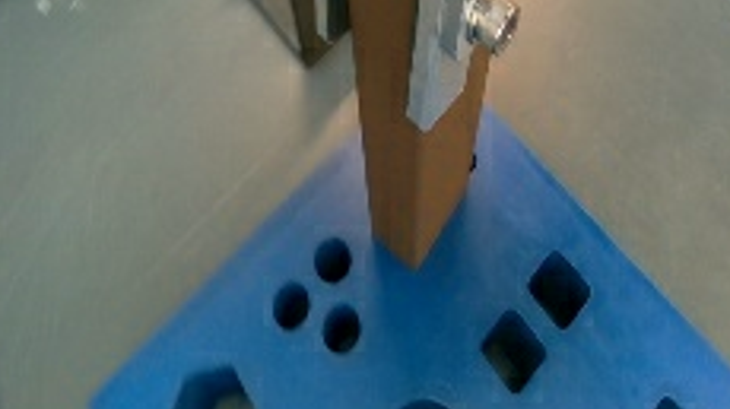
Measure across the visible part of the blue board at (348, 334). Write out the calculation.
Real size ≈ 25.3 cm
Opposite edges: (157, 334), (696, 334)
Size in the image = 696 - 157 = 539 px
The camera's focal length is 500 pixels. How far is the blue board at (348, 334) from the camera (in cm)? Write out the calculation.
Depth = focal length × real size / size in the image = 500 × 25.3 / 539 = 23.5 cm
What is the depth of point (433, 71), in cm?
13.7
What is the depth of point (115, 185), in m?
0.335
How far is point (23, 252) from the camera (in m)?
0.321
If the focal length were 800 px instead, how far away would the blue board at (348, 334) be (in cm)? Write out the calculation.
Depth = focal length × real size / size in the image = 800 × 25.3 / 539 = 37.6 cm
